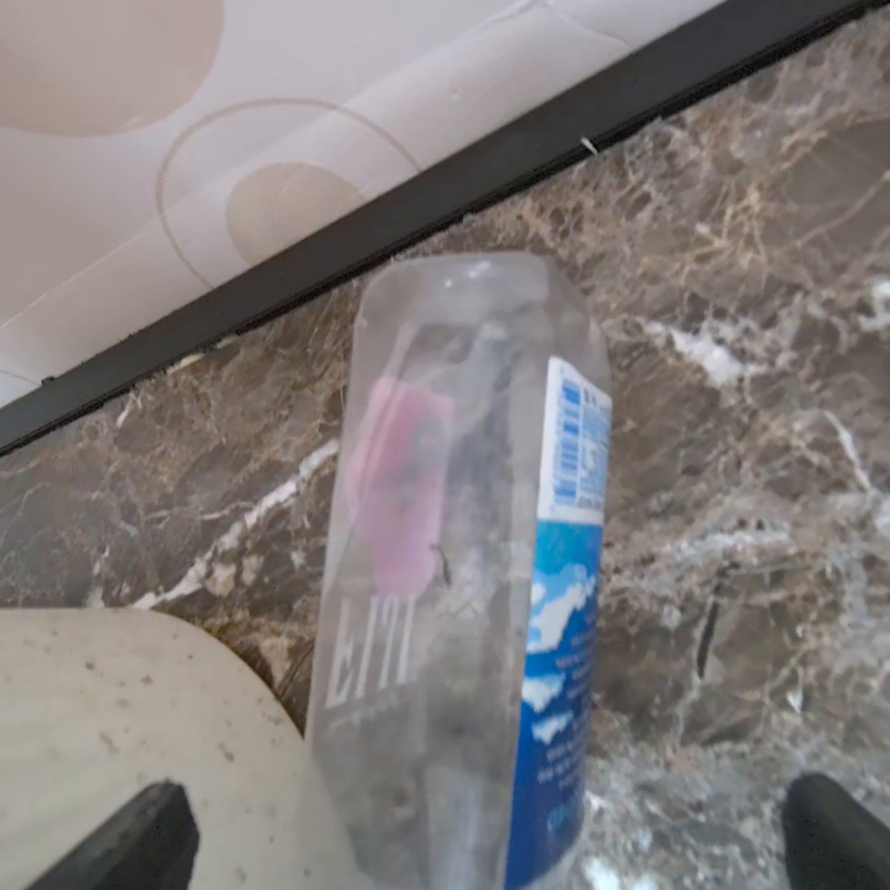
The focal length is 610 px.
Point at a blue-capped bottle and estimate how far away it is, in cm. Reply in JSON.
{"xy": [449, 708], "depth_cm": 11.4}
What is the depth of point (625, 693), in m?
0.151
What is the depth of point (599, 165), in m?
0.170
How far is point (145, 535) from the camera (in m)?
0.232
